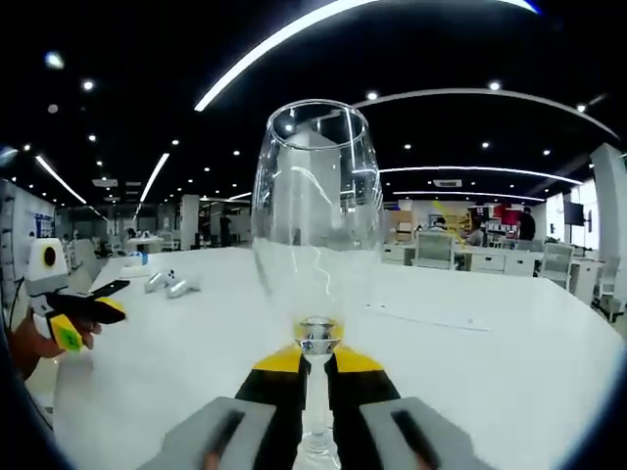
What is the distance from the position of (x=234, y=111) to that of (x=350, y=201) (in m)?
3.566

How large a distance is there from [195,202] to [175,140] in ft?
11.056

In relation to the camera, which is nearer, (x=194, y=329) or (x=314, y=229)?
(x=314, y=229)

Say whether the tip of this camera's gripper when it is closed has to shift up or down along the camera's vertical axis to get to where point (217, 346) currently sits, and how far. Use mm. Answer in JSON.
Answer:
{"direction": "down", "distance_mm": 98}

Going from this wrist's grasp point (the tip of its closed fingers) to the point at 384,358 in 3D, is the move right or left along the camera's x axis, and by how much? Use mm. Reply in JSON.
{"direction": "right", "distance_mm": 88}

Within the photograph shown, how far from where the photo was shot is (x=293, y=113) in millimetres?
88

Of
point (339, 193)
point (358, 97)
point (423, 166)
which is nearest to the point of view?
point (339, 193)

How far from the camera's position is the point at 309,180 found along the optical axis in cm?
8.6

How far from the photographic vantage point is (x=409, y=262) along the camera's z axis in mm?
2239

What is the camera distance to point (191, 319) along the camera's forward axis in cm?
35.2

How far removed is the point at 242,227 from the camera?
564.3 cm

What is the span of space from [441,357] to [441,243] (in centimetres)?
203.6

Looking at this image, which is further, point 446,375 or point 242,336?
point 242,336

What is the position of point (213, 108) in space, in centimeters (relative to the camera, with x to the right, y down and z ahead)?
(-159.8, -219.7, 240.7)

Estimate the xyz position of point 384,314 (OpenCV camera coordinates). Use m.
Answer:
(0.150, 0.144, 0.419)

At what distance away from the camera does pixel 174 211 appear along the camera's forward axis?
227.82 inches

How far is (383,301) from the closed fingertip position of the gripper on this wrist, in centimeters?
41.6

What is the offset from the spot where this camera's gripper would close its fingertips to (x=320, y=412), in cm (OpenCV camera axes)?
(-0.6, 11.2, 3.5)

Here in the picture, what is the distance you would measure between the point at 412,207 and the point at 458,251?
4.186 meters

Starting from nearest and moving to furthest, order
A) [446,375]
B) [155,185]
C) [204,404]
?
1. [204,404]
2. [446,375]
3. [155,185]

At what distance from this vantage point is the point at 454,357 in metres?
0.228

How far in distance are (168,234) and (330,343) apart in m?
7.450

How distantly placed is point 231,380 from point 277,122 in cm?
26.5

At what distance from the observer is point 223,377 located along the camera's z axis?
0.205 meters

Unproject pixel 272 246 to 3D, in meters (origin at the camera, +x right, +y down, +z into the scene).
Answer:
(-0.019, -0.001, 0.091)

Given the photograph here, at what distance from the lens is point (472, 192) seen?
15.024 ft

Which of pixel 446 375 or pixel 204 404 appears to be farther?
pixel 446 375
